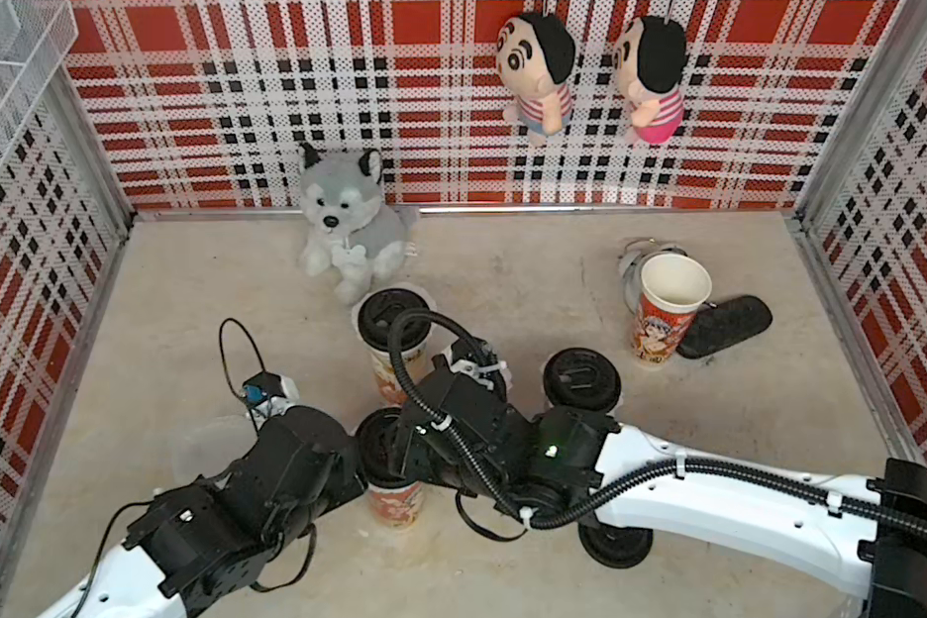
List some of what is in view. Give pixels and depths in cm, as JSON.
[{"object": "black lid", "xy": [587, 371], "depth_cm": 82.3}, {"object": "grey white husky plush", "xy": [357, 233], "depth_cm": 105.0}]
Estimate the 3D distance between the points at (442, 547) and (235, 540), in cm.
38.4
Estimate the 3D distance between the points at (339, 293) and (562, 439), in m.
0.61
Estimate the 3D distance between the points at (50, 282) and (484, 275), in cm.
65.3
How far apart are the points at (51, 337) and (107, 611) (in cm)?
69.5
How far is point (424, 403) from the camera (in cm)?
55.8
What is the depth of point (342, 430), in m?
0.60
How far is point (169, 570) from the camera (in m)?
0.50
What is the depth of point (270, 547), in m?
0.56
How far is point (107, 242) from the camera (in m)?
1.25
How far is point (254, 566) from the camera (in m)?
0.54
